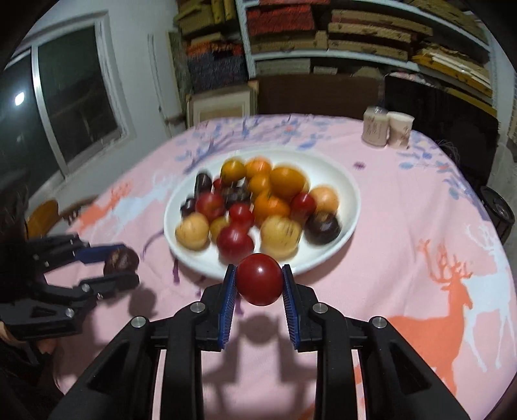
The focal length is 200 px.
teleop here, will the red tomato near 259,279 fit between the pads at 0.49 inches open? no
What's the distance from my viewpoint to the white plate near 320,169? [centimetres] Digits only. 29.5
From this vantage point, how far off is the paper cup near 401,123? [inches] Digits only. 13.4
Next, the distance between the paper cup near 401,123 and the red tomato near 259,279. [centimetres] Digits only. 48.3
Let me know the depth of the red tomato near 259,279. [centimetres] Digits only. 10.2
